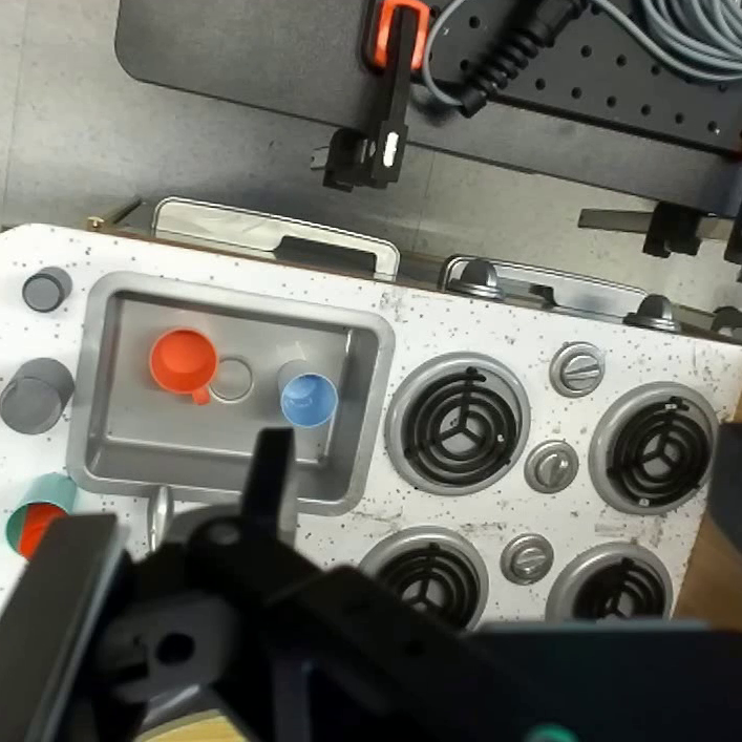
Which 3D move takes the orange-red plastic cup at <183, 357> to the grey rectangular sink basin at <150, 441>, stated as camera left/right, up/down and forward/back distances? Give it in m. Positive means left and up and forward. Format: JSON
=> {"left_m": 0.041, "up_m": -0.075, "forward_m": 0.049}
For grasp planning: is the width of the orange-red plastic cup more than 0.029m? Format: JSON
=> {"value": true}
